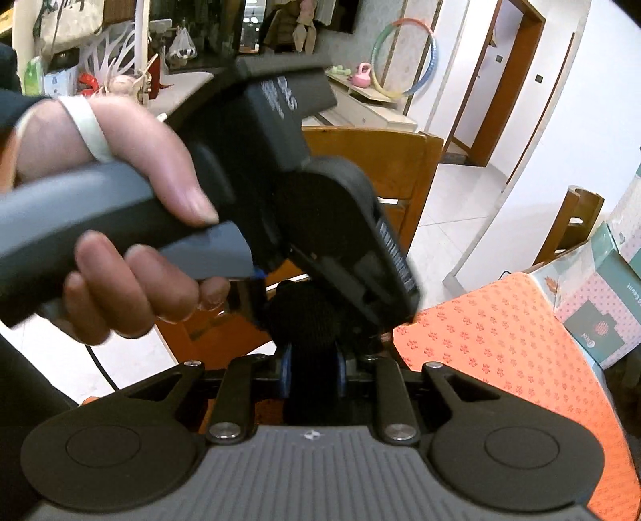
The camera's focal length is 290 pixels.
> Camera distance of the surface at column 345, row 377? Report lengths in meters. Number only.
0.09
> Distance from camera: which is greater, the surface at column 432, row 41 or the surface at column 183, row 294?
surface at column 432, row 41
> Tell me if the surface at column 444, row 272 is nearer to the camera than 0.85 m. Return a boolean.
false
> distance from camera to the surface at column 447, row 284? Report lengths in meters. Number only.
1.48
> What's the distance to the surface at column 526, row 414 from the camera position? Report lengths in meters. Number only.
0.05
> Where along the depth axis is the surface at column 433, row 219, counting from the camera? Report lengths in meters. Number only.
1.84
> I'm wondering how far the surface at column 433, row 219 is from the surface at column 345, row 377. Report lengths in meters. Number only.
1.98
